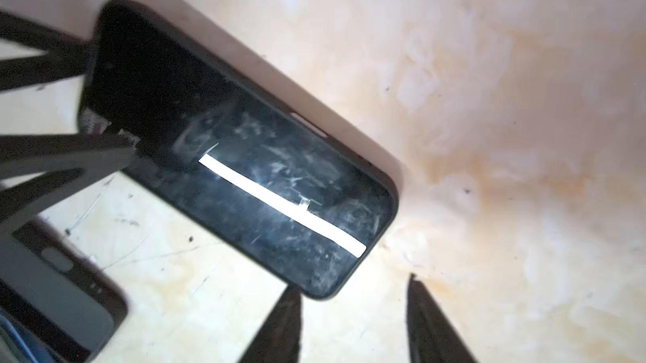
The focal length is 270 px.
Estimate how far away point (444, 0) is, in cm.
10.1
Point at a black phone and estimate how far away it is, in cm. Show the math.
Position in the image: (271, 183)
Endpoints: (91, 59), (368, 252)
Size in pixels = √((368 - 91)² + (252 - 59)²) = 338 px
Physical size ≈ 15.0 cm
Depth = focal length · physical size / size in pixels = 270 · 15.0 / 338 = 12.0 cm
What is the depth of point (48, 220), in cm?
17.0
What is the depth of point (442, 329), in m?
0.071
